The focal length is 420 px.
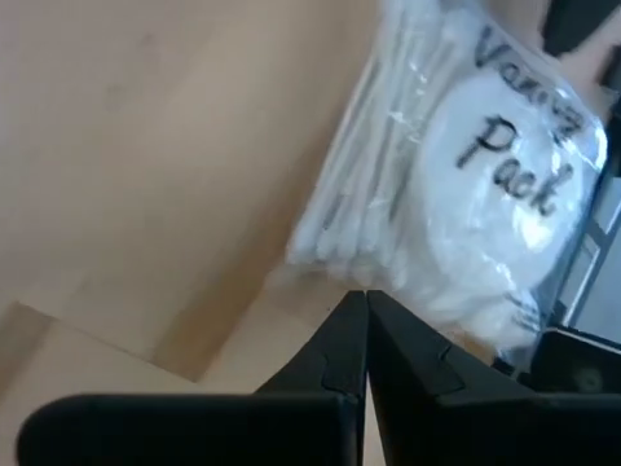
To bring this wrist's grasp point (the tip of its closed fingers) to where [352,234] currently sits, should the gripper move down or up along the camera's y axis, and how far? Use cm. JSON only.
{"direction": "up", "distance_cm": 2.0}

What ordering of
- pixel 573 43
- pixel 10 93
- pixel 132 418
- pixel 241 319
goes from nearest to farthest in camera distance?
pixel 132 418 < pixel 10 93 < pixel 241 319 < pixel 573 43

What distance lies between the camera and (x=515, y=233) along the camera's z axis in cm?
11.7

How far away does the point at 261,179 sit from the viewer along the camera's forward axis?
4.09 inches

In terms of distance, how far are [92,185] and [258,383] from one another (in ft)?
0.20

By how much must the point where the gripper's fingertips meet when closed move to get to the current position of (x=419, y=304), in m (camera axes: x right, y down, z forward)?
(0.015, 0.000, 0.008)

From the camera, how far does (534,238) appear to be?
0.388 ft

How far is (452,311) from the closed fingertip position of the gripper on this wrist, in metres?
0.03

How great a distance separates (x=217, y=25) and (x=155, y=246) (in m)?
0.05

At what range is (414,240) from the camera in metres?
0.11

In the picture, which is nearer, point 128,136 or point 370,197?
point 128,136

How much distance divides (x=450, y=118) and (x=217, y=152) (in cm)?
6.3

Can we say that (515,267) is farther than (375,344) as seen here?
Yes

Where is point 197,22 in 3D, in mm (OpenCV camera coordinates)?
(-25, -46, 94)

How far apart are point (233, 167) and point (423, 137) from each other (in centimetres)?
5.2

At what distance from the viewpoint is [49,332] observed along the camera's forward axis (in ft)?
0.28

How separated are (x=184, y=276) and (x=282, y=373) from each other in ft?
0.14

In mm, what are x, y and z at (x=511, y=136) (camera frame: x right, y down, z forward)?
(57, -27, 115)

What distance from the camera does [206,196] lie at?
0.321ft

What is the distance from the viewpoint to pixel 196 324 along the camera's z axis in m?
0.10

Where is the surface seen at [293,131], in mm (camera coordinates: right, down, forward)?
(-4, -26, 106)

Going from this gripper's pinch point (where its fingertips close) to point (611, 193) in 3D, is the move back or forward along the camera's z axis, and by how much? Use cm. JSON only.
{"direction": "forward", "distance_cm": 6.8}

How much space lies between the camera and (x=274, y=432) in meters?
0.04

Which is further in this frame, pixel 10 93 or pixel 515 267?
pixel 515 267

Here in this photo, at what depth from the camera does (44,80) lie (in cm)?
8.2

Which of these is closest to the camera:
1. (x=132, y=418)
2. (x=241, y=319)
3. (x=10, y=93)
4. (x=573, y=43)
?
(x=132, y=418)
